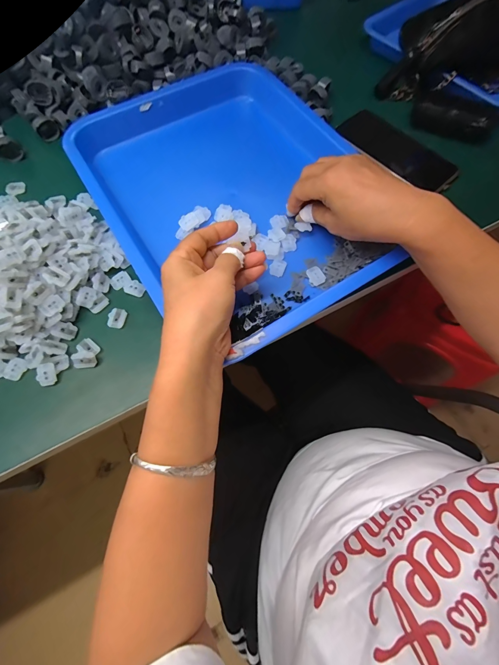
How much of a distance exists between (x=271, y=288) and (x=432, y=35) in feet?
1.418

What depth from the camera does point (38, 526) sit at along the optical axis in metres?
0.972

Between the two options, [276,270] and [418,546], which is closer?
[418,546]

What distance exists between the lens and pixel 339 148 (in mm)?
366

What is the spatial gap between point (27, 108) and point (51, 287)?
313 millimetres

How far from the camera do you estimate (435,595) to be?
7.79 inches

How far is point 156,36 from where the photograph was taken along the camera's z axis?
0.428 metres

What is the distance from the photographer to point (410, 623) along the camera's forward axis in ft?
0.618

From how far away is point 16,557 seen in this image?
92.5 centimetres

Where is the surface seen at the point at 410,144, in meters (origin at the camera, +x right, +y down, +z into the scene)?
(0.229, -0.268, 0.418)

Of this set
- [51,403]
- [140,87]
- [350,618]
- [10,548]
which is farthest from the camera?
[10,548]

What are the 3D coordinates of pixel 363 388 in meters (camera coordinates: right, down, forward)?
(0.214, 0.105, 0.553)

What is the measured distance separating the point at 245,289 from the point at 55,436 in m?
0.233

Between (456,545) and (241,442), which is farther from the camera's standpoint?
(241,442)

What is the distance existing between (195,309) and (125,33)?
1.536ft

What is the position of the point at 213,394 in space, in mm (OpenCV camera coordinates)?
(-29, 49, 232)

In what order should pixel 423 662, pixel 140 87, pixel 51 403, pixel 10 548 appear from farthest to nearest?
1. pixel 10 548
2. pixel 140 87
3. pixel 51 403
4. pixel 423 662

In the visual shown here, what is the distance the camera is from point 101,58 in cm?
42.1

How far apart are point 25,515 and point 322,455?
3.503 feet

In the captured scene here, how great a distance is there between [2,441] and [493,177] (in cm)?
68.0

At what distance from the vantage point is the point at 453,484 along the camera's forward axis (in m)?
0.262

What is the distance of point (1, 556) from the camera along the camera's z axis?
903 millimetres

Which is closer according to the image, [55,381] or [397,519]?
[397,519]
